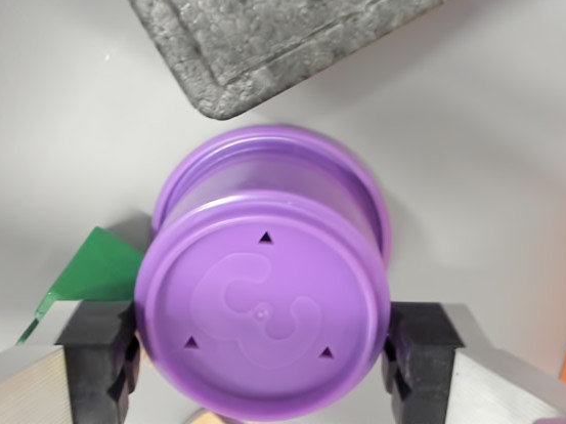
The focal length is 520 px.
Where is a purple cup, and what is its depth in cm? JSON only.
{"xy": [262, 291], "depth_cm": 10.4}
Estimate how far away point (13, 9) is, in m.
0.107
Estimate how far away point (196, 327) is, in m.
0.106
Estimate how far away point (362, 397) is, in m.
0.148
